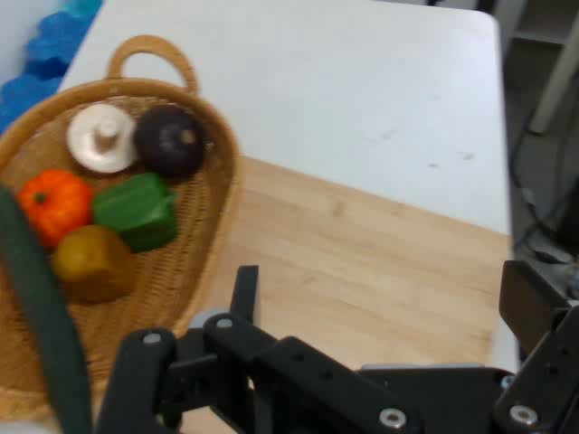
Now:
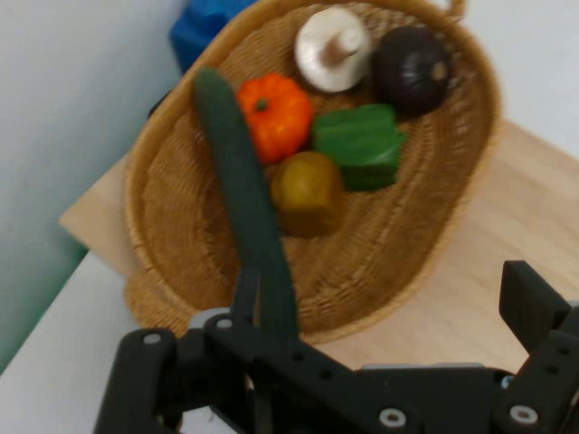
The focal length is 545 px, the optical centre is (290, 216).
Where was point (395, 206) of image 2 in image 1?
[183, 253]
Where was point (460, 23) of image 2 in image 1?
[197, 96]
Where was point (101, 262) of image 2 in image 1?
out of view
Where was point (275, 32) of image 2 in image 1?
[50, 134]
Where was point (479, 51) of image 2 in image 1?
[216, 115]
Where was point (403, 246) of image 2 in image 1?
[193, 284]
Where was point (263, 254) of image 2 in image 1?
[48, 321]
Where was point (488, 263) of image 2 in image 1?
[268, 279]
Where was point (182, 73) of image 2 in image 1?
out of view
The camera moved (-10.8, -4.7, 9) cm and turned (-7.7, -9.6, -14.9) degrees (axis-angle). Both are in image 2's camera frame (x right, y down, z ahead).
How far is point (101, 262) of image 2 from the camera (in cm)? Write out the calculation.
In image 1: out of view, so can't triangulate
Depth ≈ 51.4 cm
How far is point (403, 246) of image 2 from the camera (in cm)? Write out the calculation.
In image 1: (193, 284)
Lens distortion: small
Without the rotation = (193, 284) rotated by (7.7, 9.6, 14.9) degrees = (280, 196)
Disparity in x = 280 - 403 = -123 px
Pixels from centre = 280 - 290 = -10 px
Depth = (focal length × move right - pixels from centre × move ahead) / disparity = (545 × (-10.8) - (-10) × 9) / (-123) = (-5886 - (-90)) / (-123) = -5796 / (-123) = 47.1 cm
